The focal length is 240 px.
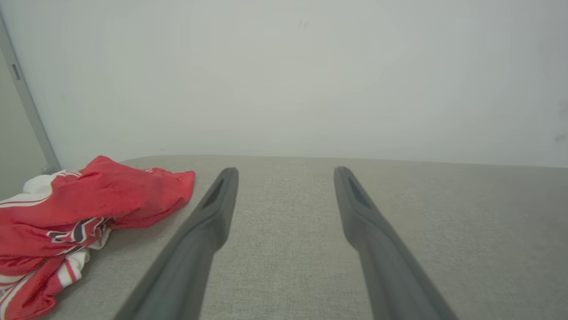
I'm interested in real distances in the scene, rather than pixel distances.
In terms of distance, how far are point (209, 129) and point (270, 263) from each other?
1.571 ft

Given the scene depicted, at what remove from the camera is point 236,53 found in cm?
56.8

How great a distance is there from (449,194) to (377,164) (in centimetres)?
13.4

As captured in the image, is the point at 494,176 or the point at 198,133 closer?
the point at 494,176

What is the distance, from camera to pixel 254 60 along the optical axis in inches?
22.56

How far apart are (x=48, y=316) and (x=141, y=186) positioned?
0.443 feet

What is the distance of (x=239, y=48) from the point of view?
1.847 feet

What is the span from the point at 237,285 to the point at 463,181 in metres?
0.405

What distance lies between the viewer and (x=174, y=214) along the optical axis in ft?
1.057

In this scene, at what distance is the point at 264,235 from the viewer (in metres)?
0.289

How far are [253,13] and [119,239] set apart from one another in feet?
1.636

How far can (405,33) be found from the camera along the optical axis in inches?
20.95

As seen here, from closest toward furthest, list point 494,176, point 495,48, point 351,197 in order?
point 351,197, point 494,176, point 495,48

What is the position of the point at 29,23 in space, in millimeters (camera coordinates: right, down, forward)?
(-607, -325, 555)

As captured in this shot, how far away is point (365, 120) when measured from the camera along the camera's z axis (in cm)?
62.3

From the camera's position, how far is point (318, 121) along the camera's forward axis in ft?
2.067

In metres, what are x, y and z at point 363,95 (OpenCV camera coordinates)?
(0.196, -0.161, 0.596)

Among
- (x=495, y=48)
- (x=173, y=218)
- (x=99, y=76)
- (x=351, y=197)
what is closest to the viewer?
(x=351, y=197)

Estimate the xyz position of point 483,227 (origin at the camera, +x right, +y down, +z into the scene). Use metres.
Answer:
(0.260, 0.089, 0.300)

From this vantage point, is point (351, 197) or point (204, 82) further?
point (204, 82)

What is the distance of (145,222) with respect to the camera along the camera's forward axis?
0.979ft

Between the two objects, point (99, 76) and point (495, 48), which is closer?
point (495, 48)

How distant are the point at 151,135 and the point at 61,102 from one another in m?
0.250
